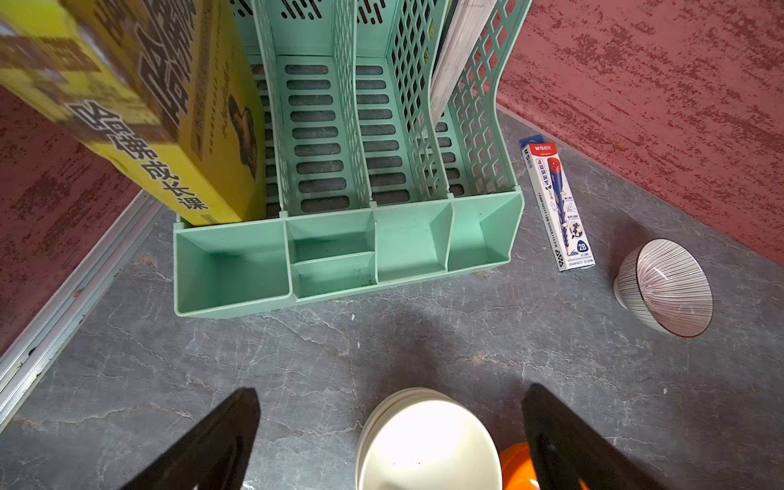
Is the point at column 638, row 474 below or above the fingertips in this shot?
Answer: below
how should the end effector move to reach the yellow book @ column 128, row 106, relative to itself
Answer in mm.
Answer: 108 mm left, 84 mm up, 63 mm forward
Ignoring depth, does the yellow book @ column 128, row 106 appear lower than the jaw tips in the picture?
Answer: no
